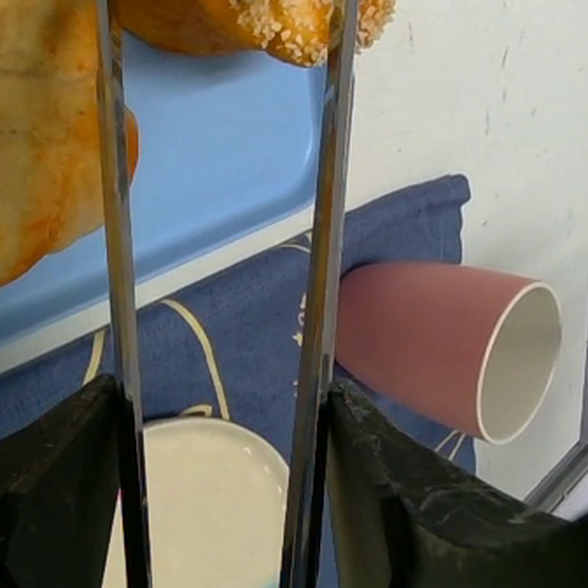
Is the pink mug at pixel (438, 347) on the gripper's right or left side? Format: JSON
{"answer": "right"}
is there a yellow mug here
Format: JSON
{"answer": false}
